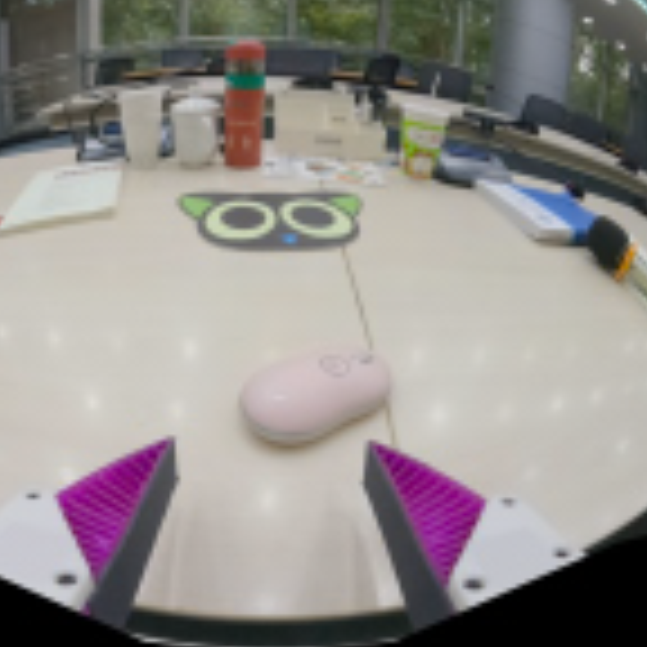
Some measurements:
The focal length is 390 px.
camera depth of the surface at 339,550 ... 0.185 m
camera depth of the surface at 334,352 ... 0.265 m
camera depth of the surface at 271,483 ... 0.212 m
